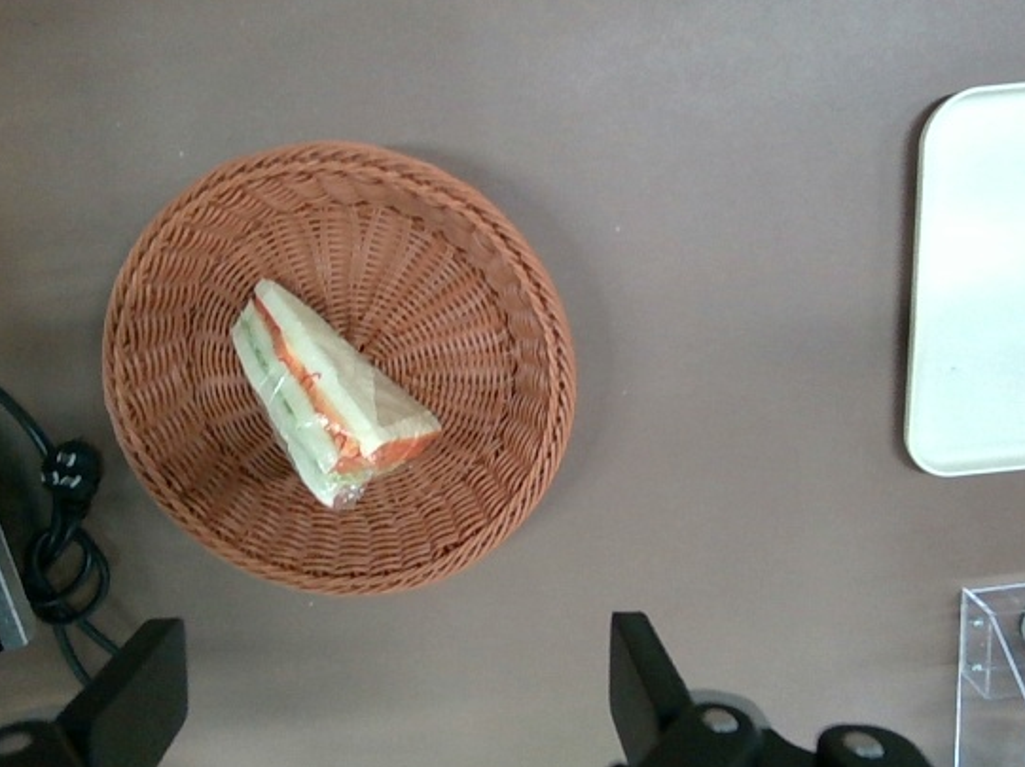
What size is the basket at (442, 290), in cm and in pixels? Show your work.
True span: about 29.0 cm
Opposite edges: (174, 203), (506, 535)
Apparent span = sqrt((506 - 174)^2 + (535 - 203)^2) = 470 px
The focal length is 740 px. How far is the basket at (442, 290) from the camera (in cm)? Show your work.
Depth = focal length * true span / apparent span = 740 * 29.0 / 470 = 45.7 cm
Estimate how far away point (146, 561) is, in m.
0.543
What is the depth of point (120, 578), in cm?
54.7
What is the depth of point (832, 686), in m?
0.579
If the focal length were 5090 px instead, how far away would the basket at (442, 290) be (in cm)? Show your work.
Depth = focal length * true span / apparent span = 5090 * 29.0 / 470 = 314.1 cm
